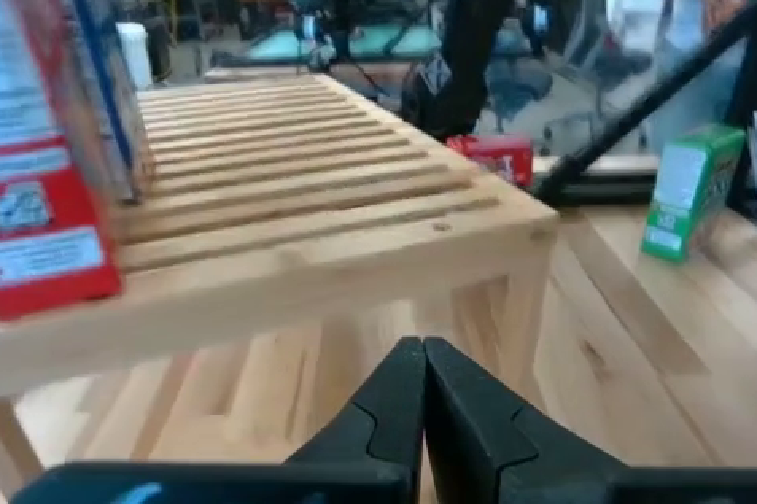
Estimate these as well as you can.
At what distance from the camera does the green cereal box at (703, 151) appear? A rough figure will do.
~46 cm
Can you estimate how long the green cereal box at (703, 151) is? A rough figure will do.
~13 cm
